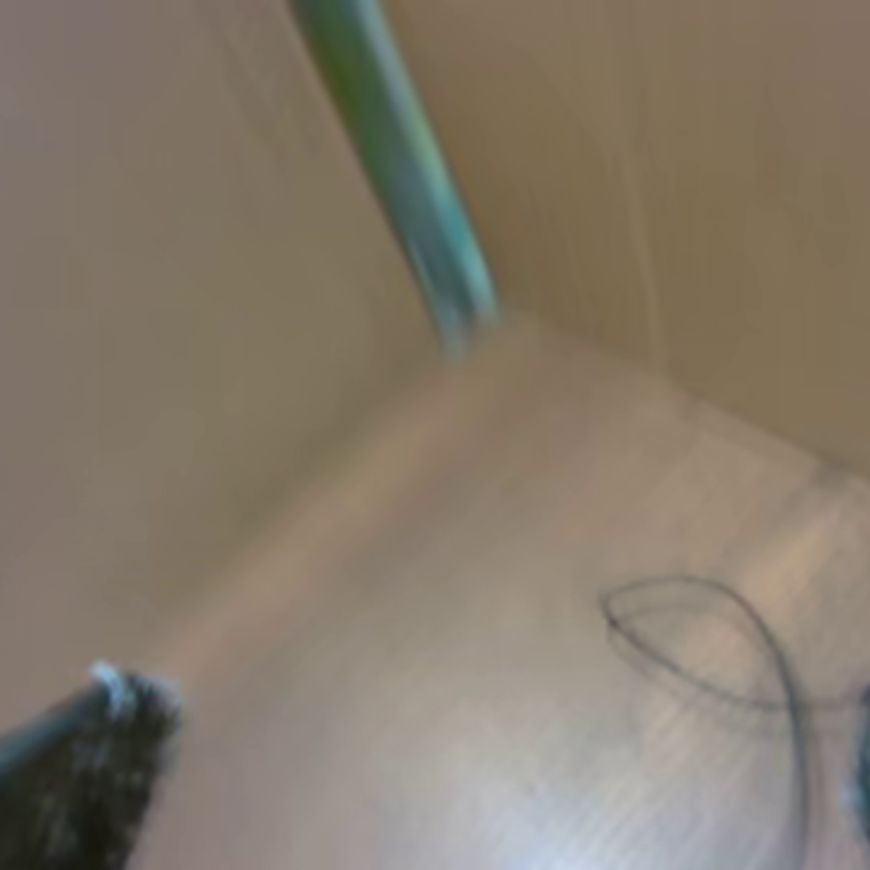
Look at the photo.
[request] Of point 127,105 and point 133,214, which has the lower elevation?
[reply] Point 133,214
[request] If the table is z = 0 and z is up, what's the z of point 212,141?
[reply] About 0.320 meters
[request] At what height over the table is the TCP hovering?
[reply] About 0.478 meters
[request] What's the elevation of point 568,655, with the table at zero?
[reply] About 0.000 meters
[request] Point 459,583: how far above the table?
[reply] About 0.000 meters
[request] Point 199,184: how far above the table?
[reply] About 0.303 meters
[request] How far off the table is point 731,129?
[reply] About 0.297 meters
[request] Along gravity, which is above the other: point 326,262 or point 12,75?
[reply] Point 12,75
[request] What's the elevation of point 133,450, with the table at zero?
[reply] About 0.178 meters
